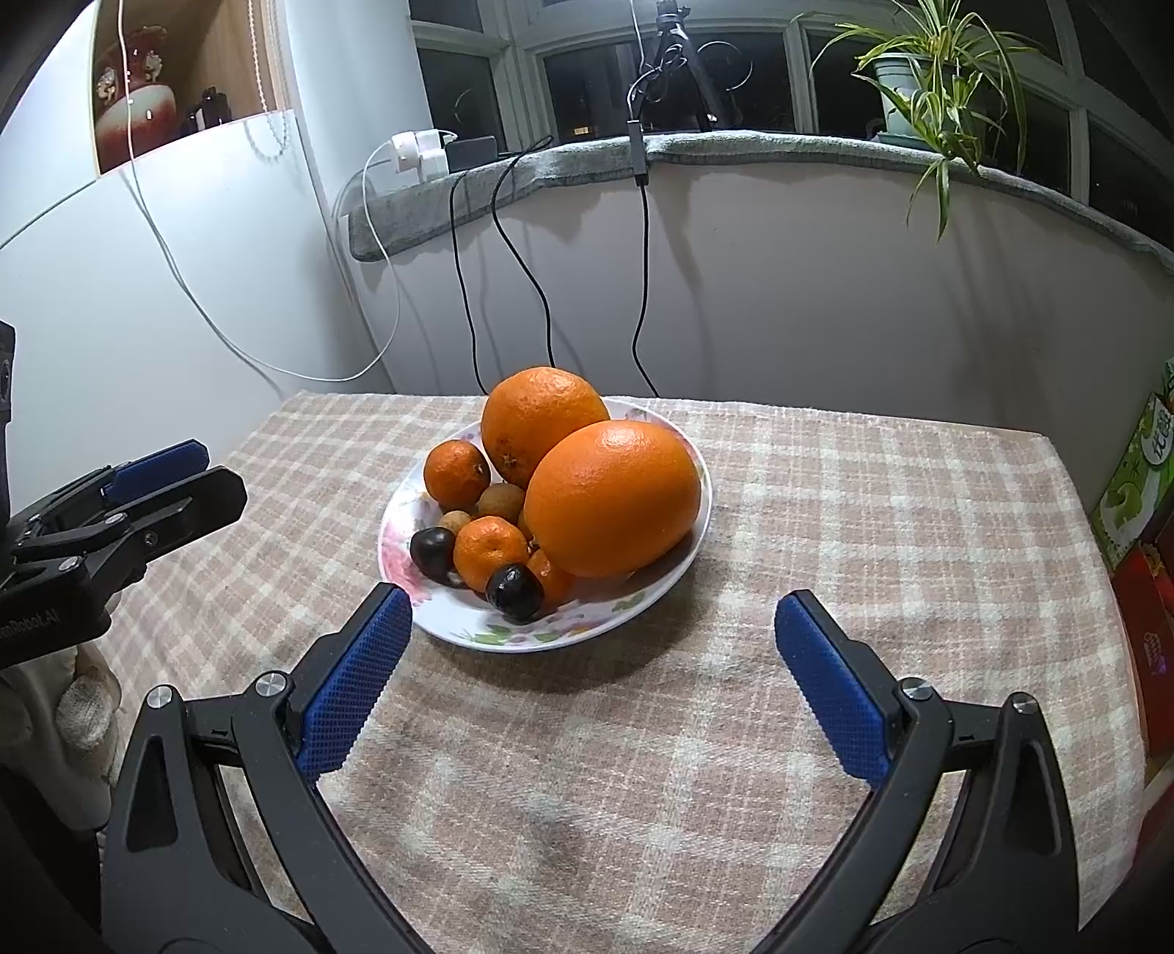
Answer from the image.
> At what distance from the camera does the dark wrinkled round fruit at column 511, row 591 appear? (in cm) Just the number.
18.3
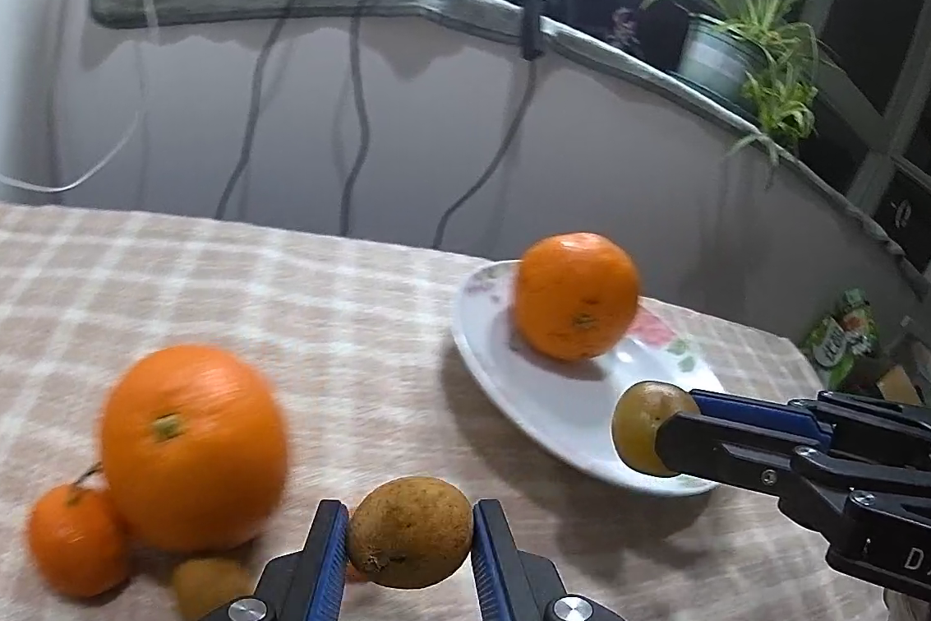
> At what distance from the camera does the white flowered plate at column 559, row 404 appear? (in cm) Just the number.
26.2
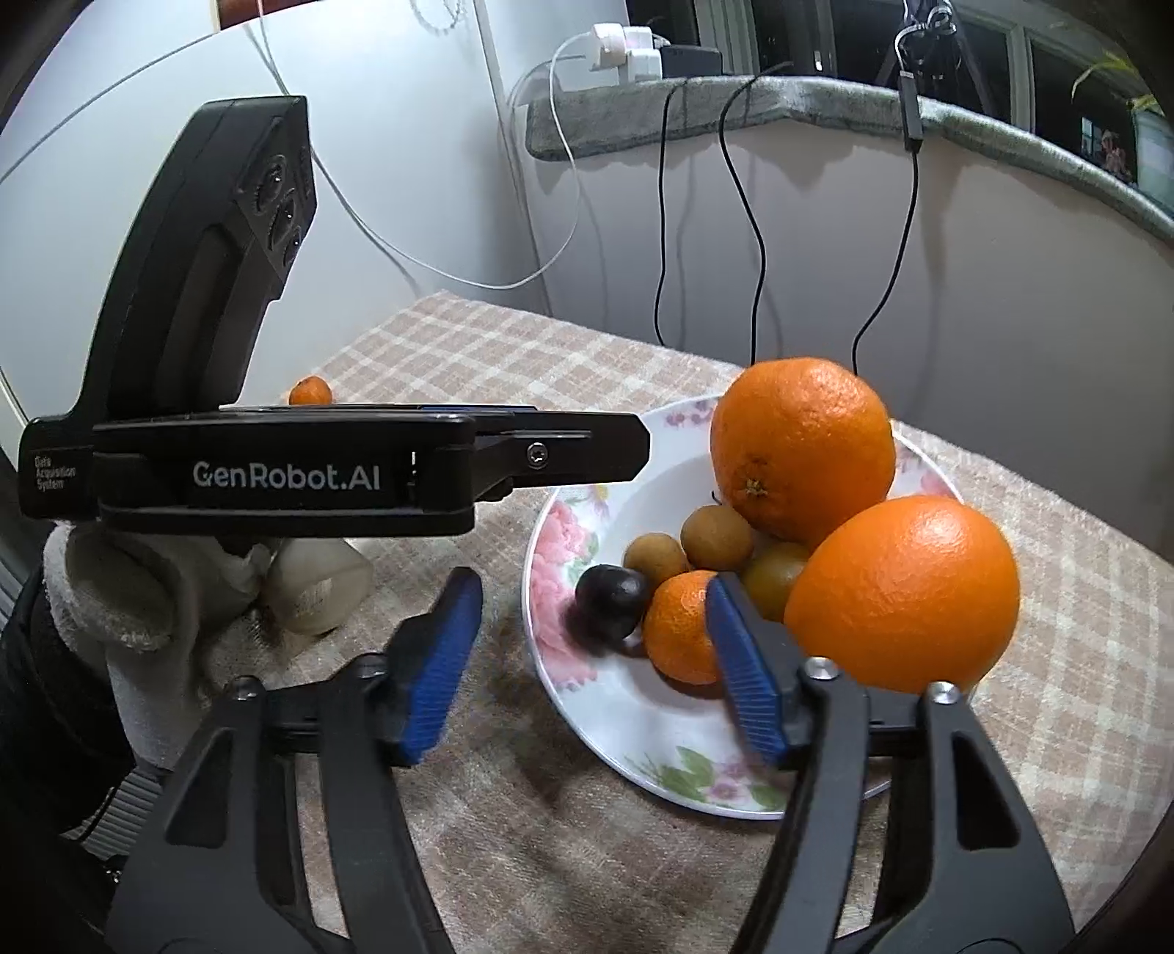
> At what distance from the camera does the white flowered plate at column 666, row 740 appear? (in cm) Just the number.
11.5
